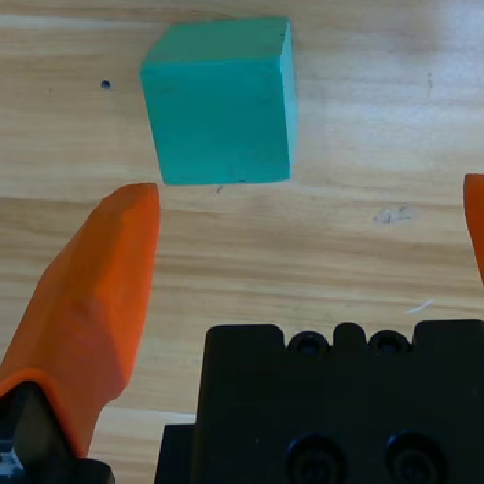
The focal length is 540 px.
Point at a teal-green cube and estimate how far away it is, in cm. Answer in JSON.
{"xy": [217, 79], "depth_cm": 14.9}
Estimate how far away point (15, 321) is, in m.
0.268
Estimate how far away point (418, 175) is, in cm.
20.8
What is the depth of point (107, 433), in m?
0.313
